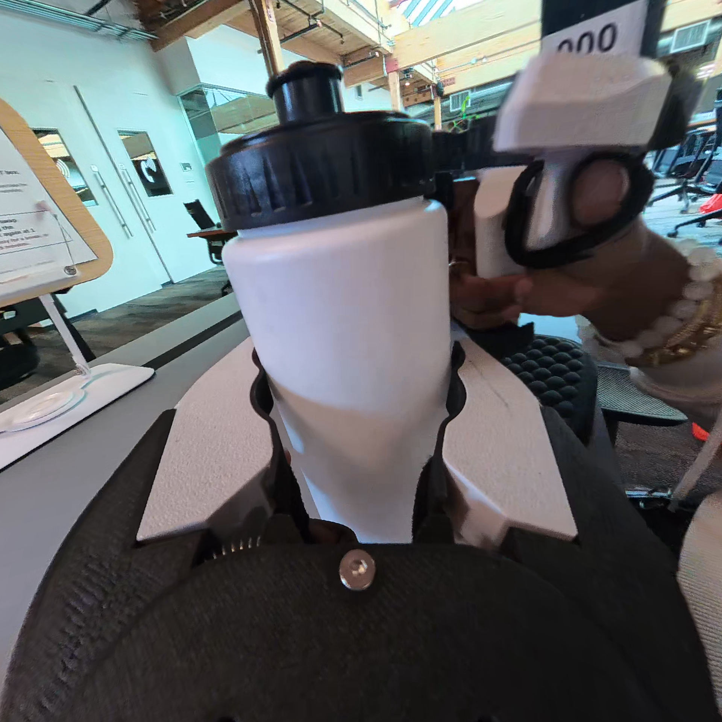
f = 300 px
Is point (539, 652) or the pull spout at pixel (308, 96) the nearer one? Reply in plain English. Between the pull spout at pixel (308, 96) and point (539, 652), the nearer to the camera turns out to be point (539, 652).
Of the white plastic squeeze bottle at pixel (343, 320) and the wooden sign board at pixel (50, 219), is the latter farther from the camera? yep
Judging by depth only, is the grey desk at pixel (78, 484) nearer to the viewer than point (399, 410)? nope
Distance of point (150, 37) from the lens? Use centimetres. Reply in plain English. The range from the camera to point (150, 37) is 396 centimetres.
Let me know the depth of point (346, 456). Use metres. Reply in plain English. Relative to the camera, point (346, 456) sits at a depth of 0.10 metres.
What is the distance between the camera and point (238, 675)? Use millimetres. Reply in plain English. The camera sees point (238, 675) at a depth of 39 millimetres.
